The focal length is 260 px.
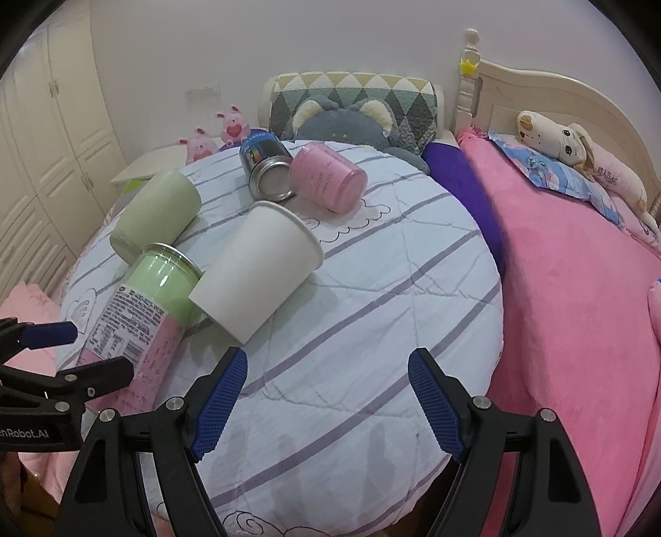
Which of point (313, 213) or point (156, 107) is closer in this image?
point (313, 213)

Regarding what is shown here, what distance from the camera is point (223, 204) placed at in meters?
0.306

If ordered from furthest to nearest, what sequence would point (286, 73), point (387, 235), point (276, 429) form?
point (286, 73), point (387, 235), point (276, 429)

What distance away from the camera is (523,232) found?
495mm

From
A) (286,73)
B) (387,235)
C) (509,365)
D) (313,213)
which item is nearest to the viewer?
(387,235)

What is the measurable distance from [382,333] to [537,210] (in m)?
0.697

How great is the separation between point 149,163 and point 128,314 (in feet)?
5.074

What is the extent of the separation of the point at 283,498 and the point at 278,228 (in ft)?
0.563

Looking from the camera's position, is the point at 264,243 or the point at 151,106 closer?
the point at 264,243

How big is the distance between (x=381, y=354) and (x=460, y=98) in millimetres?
1160

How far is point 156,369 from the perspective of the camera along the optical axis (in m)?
0.136

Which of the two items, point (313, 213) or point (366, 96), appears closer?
point (313, 213)

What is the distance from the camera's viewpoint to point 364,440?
0.128 m

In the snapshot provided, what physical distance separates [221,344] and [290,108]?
0.991 meters

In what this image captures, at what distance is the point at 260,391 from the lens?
15.3cm

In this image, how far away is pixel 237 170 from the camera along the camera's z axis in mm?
368

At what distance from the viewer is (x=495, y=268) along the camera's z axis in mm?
228

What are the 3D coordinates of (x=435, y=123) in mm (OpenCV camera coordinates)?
(394, -552, 809)

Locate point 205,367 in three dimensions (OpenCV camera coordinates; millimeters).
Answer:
(-93, 71, 165)

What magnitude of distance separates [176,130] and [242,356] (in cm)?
169.7

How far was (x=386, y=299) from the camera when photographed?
7.83 inches

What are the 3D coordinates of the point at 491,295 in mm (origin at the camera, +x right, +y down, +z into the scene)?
(145, 22, 201)

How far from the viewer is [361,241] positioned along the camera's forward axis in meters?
0.246
